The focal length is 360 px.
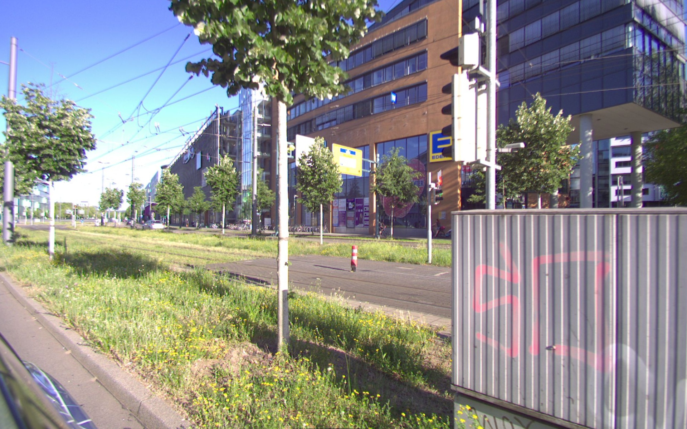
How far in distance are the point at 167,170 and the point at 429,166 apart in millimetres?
26620

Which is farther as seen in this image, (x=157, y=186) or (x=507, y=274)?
(x=157, y=186)

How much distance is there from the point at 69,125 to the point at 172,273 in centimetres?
553

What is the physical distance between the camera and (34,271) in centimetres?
874

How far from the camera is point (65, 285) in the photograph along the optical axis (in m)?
7.19

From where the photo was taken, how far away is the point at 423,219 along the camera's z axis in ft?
138

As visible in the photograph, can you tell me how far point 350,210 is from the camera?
145ft

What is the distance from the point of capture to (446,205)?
114 feet

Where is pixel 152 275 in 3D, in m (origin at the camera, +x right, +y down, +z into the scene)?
(-4.56, 1.48, 8.76)

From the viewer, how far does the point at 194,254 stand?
57.4 ft

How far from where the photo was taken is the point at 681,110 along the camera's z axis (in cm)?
2576

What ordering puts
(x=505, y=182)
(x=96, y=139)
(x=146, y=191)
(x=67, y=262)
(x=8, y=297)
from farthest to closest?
(x=146, y=191)
(x=505, y=182)
(x=96, y=139)
(x=67, y=262)
(x=8, y=297)

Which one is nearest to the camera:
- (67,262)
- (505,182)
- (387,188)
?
(67,262)

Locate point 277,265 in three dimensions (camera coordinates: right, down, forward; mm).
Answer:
(-2216, 1847, 13039)

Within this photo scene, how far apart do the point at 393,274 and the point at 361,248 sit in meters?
7.18

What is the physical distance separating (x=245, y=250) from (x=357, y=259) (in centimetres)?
796

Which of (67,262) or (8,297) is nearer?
(8,297)

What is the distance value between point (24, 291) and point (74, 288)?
4.35ft

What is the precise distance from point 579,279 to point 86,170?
1621cm

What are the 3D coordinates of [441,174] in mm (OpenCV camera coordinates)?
(10209, -3666, 35255)

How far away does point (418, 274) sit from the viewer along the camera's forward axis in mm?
11037

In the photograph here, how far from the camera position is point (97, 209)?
60079 millimetres

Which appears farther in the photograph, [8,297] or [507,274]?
[507,274]
